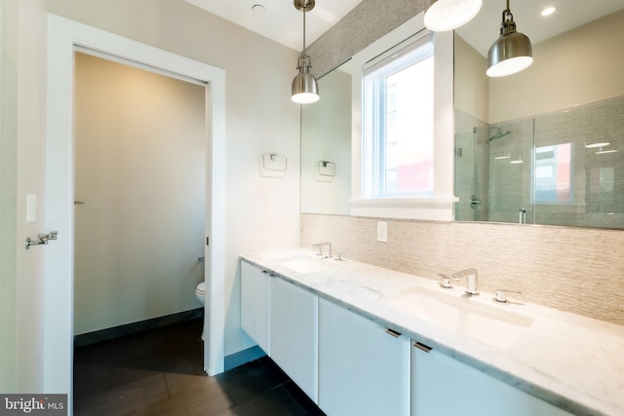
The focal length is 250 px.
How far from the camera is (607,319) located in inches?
33.6

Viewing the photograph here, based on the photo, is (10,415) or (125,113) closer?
(10,415)

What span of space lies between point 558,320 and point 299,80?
1.67 metres

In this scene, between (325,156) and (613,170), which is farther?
(325,156)

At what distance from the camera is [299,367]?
50.6 inches

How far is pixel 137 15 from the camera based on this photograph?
1501mm

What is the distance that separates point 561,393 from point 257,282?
1435mm

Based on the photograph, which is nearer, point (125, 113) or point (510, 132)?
point (510, 132)

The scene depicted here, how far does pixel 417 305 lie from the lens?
120 cm

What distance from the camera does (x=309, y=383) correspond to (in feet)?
4.01

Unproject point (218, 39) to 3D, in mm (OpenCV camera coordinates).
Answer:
(-666, -1207, 1803)

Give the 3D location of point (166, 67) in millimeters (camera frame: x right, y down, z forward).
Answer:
(-924, -890, 1597)

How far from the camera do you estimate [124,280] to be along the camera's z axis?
7.48ft

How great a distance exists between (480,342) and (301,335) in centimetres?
81

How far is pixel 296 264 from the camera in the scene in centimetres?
180

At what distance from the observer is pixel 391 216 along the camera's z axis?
1.53 meters

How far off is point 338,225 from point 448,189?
0.81 metres

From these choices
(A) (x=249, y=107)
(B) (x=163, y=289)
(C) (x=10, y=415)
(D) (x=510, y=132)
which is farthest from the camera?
(B) (x=163, y=289)

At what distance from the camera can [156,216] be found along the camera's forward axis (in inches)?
96.4

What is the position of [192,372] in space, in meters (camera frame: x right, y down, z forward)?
(-0.85, 1.17, 1.78)

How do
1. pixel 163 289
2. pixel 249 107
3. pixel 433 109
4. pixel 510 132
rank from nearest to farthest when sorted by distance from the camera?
pixel 510 132
pixel 433 109
pixel 249 107
pixel 163 289

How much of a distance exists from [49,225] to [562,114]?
234 centimetres

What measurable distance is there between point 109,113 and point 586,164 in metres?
3.12
